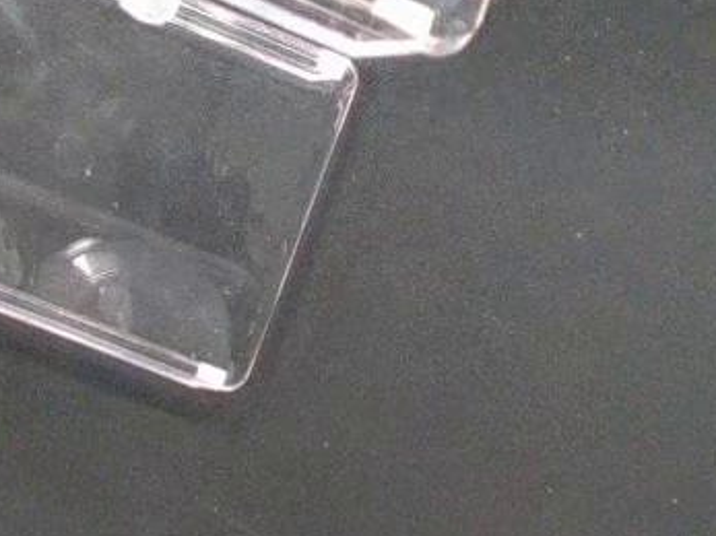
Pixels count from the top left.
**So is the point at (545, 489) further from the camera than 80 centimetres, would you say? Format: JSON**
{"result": false}

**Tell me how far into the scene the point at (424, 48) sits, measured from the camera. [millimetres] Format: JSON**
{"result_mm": 149}

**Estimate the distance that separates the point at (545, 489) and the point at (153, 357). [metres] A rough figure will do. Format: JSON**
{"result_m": 0.10}

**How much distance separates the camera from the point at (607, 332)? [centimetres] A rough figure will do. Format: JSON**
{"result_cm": 34}

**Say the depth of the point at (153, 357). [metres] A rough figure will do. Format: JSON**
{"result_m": 0.31}

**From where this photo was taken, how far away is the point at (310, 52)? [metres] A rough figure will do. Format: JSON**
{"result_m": 0.34}

